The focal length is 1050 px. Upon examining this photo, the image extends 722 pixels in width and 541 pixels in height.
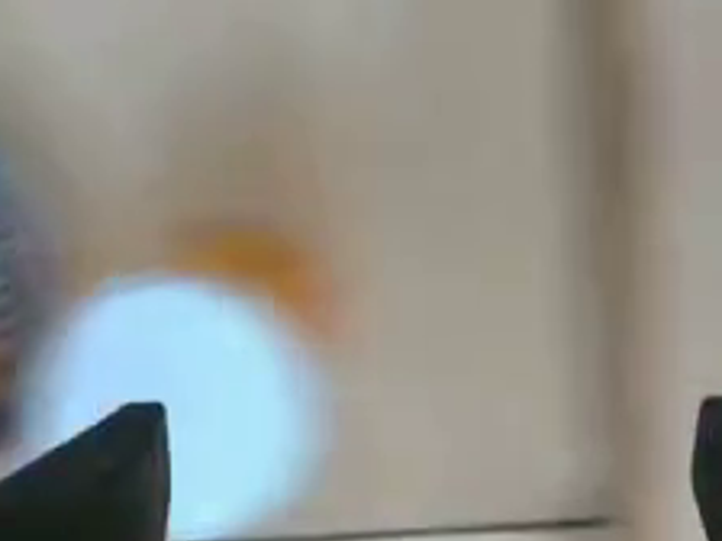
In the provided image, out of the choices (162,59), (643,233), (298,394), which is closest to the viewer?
(298,394)

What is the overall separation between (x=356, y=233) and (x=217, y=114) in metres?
0.04

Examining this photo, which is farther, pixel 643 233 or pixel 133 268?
pixel 643 233

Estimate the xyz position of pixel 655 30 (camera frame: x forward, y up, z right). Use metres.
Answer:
(0.259, 0.059, 0.073)

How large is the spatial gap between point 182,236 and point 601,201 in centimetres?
10.9

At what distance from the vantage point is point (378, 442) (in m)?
0.24

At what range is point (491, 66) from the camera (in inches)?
8.65

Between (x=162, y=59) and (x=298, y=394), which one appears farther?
(x=162, y=59)

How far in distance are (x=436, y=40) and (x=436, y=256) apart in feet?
0.15

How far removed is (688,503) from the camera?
28.8 cm

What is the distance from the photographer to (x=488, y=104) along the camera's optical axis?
0.727 ft

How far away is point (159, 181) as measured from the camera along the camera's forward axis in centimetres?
22.8

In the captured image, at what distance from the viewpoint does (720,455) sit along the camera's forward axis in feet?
0.33

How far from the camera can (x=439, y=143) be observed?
224 millimetres

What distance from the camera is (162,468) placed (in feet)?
0.32

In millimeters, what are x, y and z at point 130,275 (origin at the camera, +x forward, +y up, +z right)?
(233, -1, -52)

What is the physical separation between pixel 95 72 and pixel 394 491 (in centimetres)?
11.5

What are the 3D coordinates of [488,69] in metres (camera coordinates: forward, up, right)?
(0.220, 0.042, 0.026)

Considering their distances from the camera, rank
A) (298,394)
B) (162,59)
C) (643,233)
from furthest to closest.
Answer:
(643,233) → (162,59) → (298,394)

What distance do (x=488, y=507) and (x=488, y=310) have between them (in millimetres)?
47

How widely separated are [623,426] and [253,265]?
11.9cm

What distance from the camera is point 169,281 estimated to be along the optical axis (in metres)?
0.17
